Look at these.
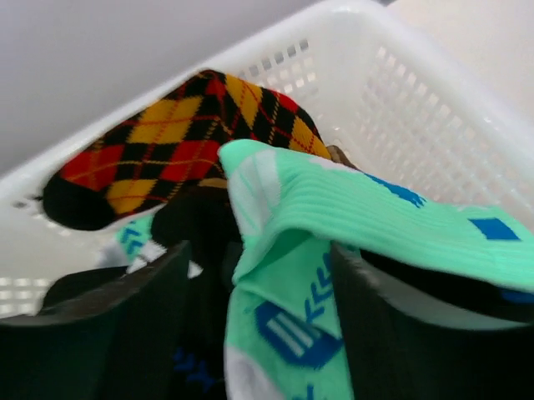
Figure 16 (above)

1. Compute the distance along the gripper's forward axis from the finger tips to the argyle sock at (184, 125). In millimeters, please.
113 mm
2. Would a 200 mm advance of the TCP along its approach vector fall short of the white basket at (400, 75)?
No
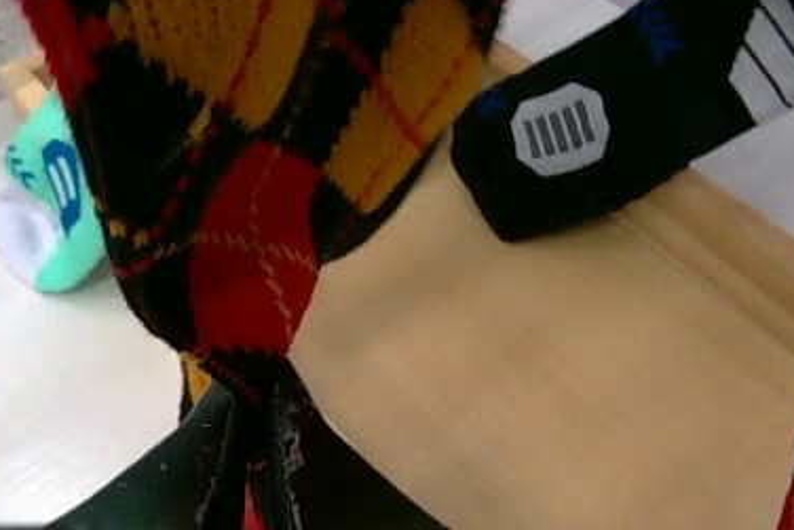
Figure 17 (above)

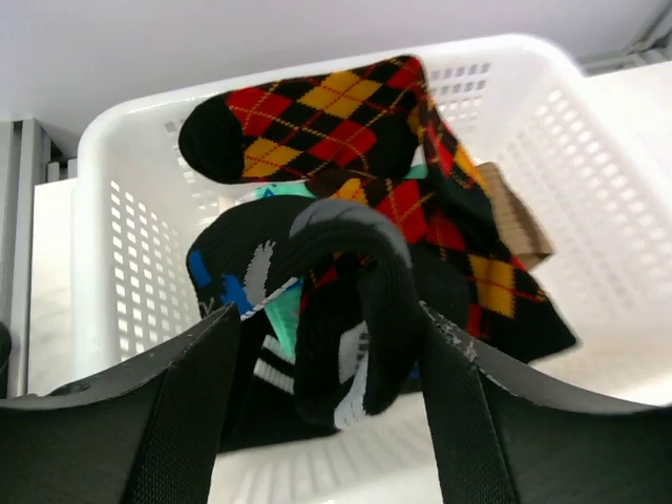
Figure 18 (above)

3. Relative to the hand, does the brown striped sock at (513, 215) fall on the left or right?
Right
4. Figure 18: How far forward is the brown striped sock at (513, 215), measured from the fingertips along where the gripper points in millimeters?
118 mm
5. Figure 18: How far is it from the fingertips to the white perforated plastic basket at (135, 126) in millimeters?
203 mm
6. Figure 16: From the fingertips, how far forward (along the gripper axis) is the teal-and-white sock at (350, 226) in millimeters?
6 mm
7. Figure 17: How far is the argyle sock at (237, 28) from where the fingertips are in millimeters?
84 mm
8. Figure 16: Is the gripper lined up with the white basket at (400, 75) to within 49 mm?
No
